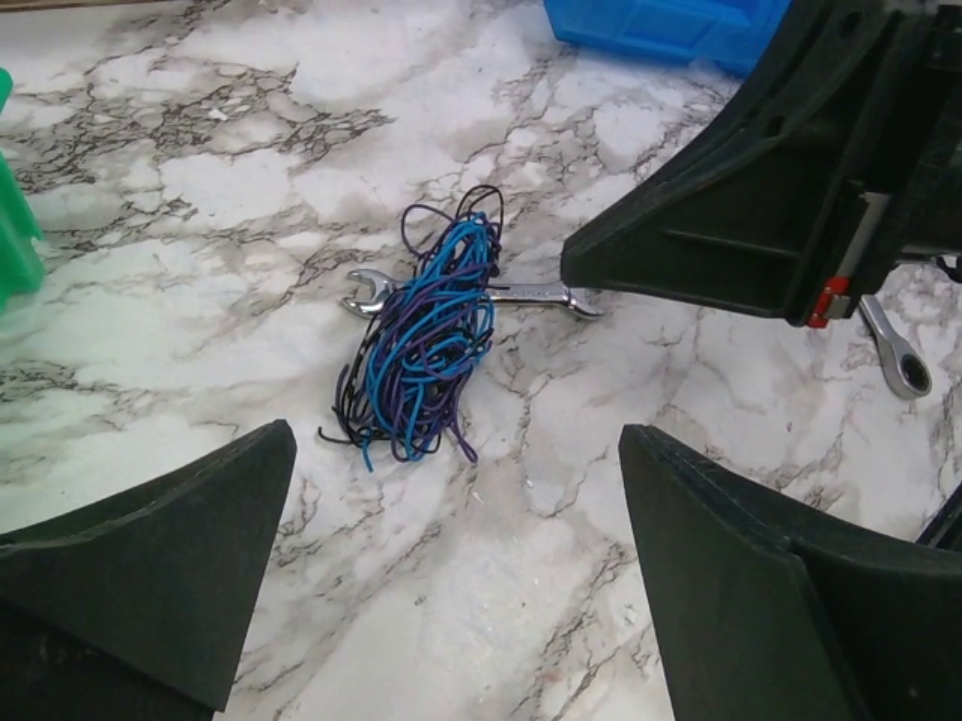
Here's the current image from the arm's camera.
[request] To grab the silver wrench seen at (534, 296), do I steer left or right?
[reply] right
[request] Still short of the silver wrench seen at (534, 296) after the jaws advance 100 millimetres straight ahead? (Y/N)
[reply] Y
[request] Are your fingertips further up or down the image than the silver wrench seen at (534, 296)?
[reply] down
